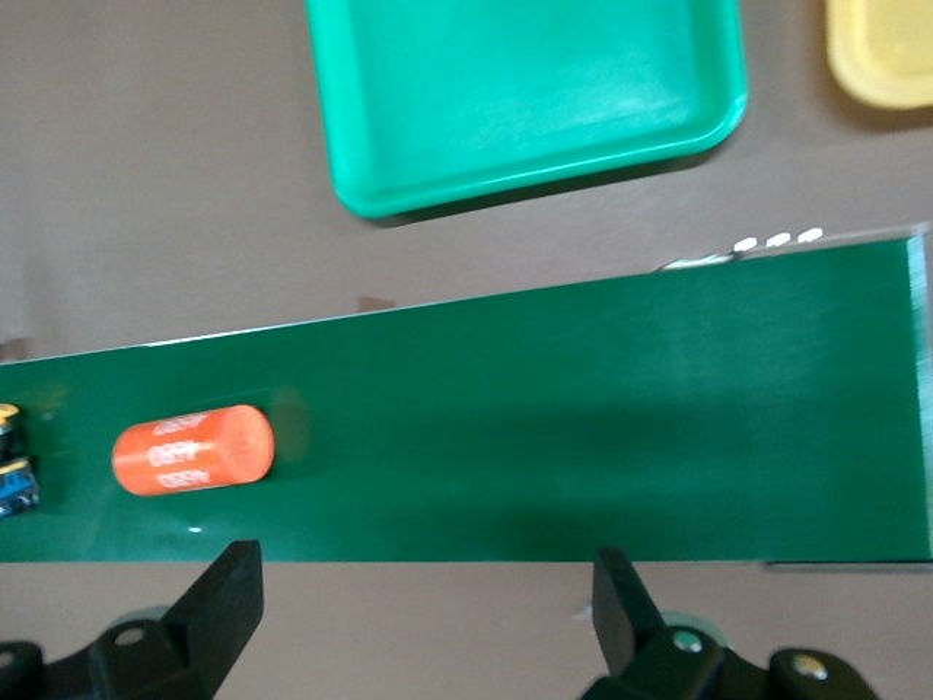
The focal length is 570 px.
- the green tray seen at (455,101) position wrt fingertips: Right by 0.1in, up by 7.9in and forward by 9.1in.
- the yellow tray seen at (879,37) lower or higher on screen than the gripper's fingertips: Higher.
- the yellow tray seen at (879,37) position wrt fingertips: Right by 9.1in, up by 8.3in and forward by 6.3in.
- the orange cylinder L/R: Left.
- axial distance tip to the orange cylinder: 6.8in.
